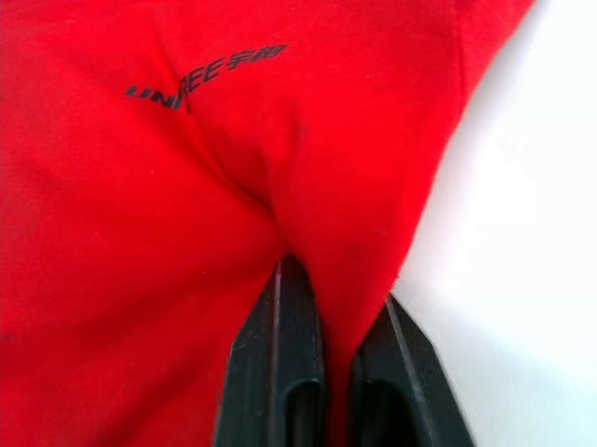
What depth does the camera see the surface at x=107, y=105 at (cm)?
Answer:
11.7
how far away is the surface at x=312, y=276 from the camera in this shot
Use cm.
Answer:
6.9
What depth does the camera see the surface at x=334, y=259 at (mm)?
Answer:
68
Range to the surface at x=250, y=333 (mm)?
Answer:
64
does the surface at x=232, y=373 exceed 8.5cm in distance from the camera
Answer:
no
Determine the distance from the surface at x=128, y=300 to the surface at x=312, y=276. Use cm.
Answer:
5.5
